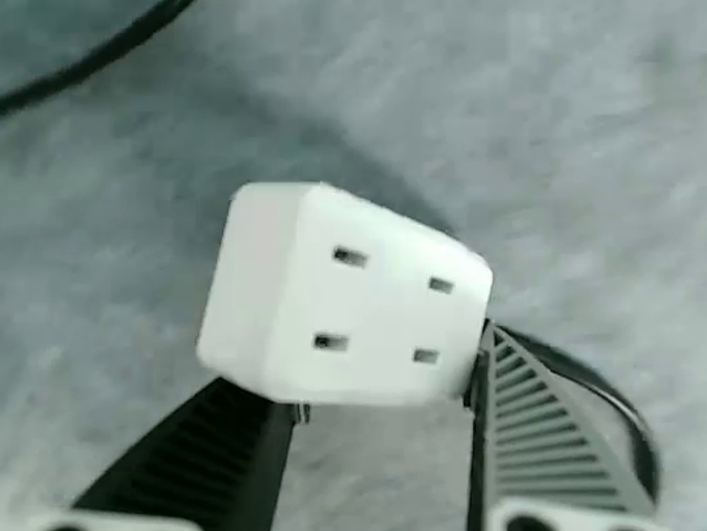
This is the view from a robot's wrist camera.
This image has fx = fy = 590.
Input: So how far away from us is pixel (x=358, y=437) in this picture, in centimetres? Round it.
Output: It's 14 cm away.
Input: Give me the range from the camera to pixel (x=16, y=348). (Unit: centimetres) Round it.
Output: Its depth is about 13 cm.
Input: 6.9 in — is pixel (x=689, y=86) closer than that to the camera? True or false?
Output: true
